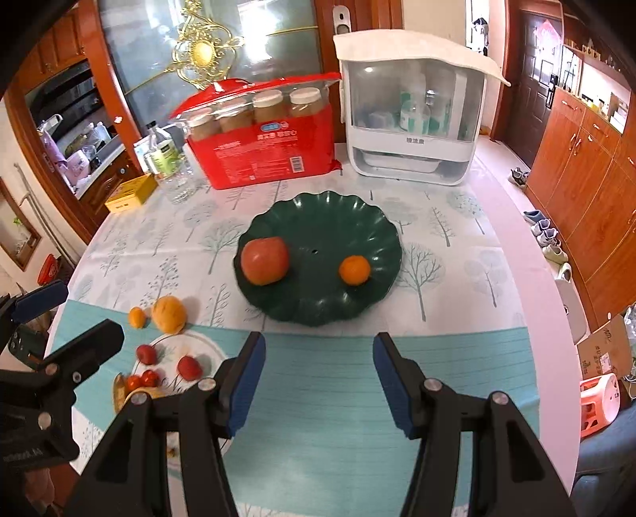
Need to know how much deeper the point at (x=187, y=177) is than the point at (x=404, y=337).
a: 61 millimetres
b: 219 millimetres
c: 116 millimetres

b: 219 millimetres

does the point at (x=194, y=235) exceed 200 millimetres in distance from the camera
a: No
b: Yes

b: Yes

In this picture, how far from the camera is the point at (x=231, y=183)?
a: 929 millimetres
b: 1808 millimetres
c: 477 millimetres

c: 477 millimetres

Which of the point at (x=499, y=124) and the point at (x=328, y=147) is at the greater distance from the camera?
a: the point at (x=499, y=124)
b: the point at (x=328, y=147)

a: the point at (x=499, y=124)

What is the distance between the camera and the point at (x=335, y=214)?
a: 383 millimetres
b: 1035 millimetres
c: 1701 millimetres
d: 630 millimetres

a: 383 millimetres

